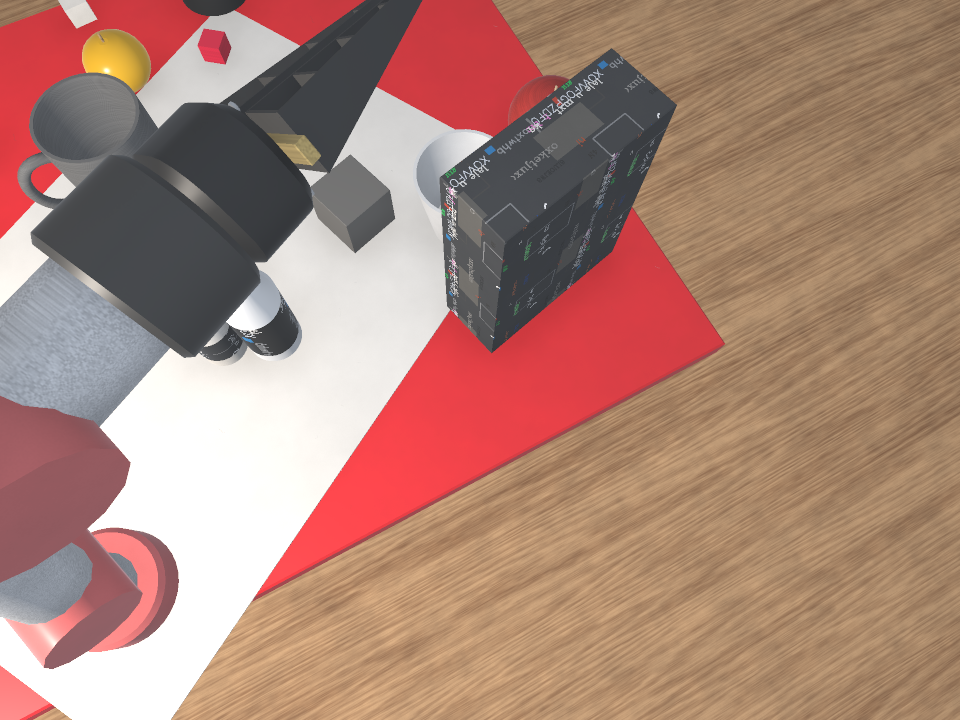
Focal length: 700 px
sensor-to-cube seen at (352, 203) distance (cm) = 63.1
3D distance between point (551, 77) and the box seen at (547, 196) (cm) = 26.8
the box seen at (547, 196) camera range (cm) = 44.8
closer one (point (761, 227), point (96, 149)) = point (96, 149)
point (761, 227)–the cube seen at (352, 203) distance (cm) = 124.8
point (551, 77) or point (156, 622) farther away = point (551, 77)
